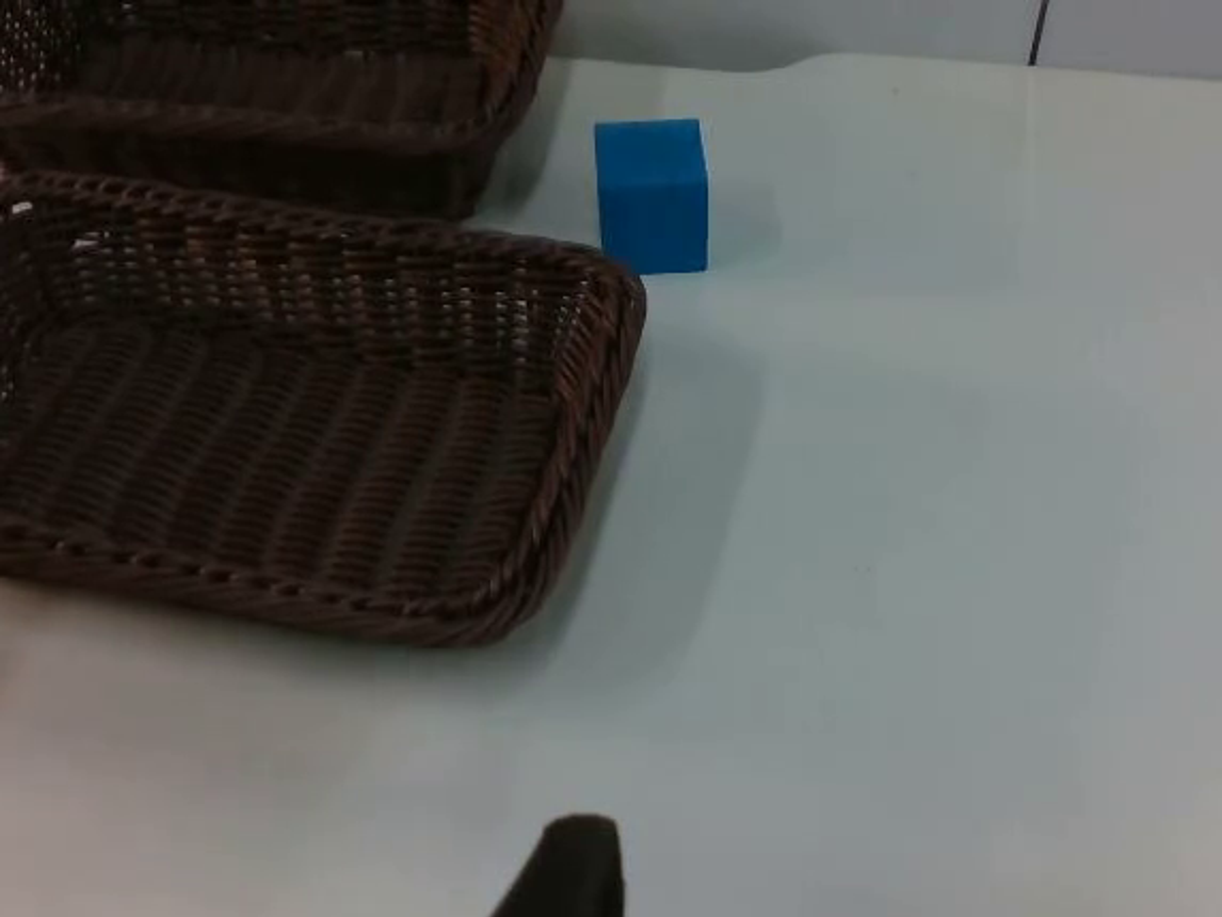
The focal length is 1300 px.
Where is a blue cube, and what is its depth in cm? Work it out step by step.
Pixel: (651, 161)
Opposite edges: (649, 122), (657, 272)
Size in pixels = √((657 − 649)² + (272 − 122)²) = 150 px
True size ≈ 6.6 cm
Depth = focal length × true size / size in pixels = 1300 × 6.6 / 150 = 57.2 cm
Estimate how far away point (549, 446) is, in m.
0.513
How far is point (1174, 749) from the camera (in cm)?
44.0
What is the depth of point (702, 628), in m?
0.474
